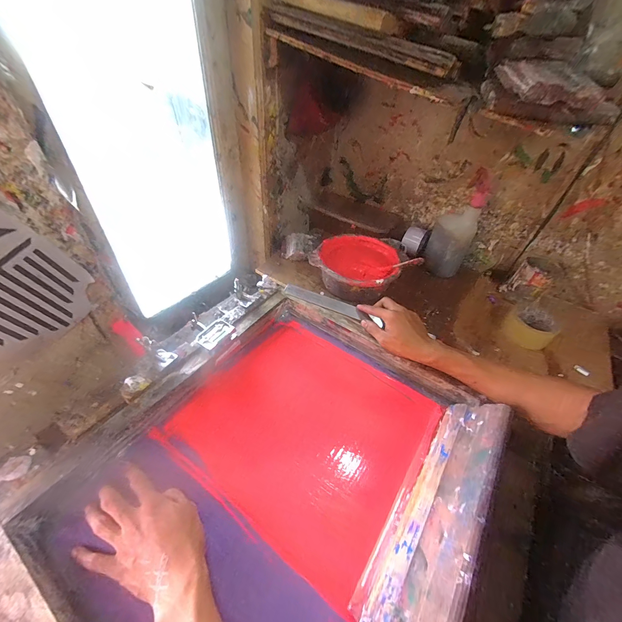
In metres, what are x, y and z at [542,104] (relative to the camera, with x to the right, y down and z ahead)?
(0.292, -0.261, 0.367)

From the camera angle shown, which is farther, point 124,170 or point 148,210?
point 148,210

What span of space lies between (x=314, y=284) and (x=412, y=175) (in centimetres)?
40.2

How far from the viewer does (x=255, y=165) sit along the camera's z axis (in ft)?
2.232

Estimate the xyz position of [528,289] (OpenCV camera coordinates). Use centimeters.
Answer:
(50.9, -4.9, 67.9)

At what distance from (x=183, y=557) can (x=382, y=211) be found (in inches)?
33.92

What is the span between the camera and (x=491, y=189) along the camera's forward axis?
688 millimetres

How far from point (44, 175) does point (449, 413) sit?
64.9 cm

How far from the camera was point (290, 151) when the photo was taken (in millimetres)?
722

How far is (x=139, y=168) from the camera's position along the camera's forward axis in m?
1.577

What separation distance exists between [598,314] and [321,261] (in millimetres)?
674

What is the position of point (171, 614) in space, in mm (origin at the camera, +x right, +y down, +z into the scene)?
(-132, 289, 276)

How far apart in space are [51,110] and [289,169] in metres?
1.257

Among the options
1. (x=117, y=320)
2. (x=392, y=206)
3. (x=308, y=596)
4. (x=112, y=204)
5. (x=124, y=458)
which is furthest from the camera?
(x=112, y=204)

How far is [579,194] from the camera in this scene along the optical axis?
60.8cm

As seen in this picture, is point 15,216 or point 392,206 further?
point 392,206

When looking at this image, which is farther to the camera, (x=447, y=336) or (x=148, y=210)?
(x=148, y=210)

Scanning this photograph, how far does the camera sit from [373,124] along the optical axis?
0.767 meters

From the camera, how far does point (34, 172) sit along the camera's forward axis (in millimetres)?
352

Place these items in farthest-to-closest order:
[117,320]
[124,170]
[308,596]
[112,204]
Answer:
[112,204]
[124,170]
[117,320]
[308,596]

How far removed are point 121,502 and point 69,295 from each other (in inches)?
11.83

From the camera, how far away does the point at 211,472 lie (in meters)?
0.406

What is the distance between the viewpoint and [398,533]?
349 mm
